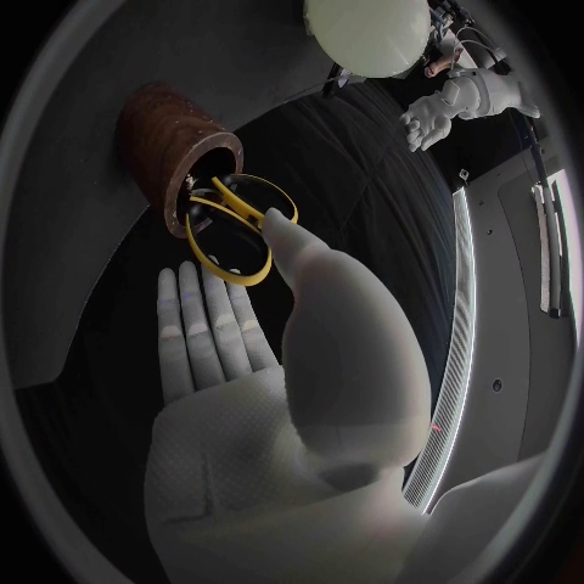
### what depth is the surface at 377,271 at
72.4 centimeters.

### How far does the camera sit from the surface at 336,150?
75.2 centimeters.

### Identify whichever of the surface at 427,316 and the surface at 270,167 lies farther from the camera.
The surface at 427,316.

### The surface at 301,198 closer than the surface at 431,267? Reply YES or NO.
YES.

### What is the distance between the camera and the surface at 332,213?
67.5 centimeters.

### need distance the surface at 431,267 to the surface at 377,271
68.5 centimeters.

